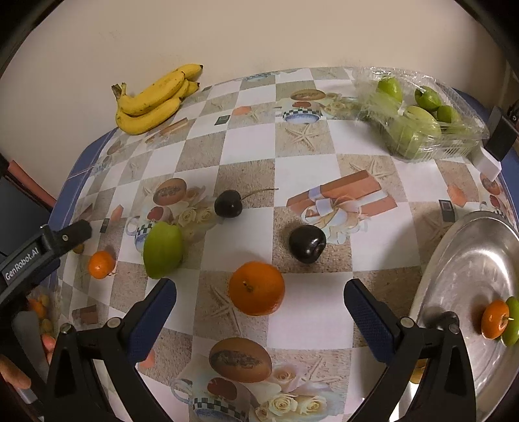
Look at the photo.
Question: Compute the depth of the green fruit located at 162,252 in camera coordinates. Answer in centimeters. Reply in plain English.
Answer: The distance from the camera to the green fruit located at 162,252 is 15.8 centimeters.

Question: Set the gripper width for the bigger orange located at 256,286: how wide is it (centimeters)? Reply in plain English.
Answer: The real-world width of the bigger orange located at 256,286 is close to 3.8 centimeters.

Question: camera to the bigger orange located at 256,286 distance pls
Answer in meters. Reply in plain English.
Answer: The z-distance from the camera to the bigger orange located at 256,286 is 0.124 meters.

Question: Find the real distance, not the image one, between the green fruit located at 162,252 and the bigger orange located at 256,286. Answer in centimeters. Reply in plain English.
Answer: A string stretched from the green fruit located at 162,252 to the bigger orange located at 256,286 would measure 9.0 centimeters.

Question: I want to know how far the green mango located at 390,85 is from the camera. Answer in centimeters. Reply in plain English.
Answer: Measured from the camera, the green mango located at 390,85 is 16.6 centimeters away.

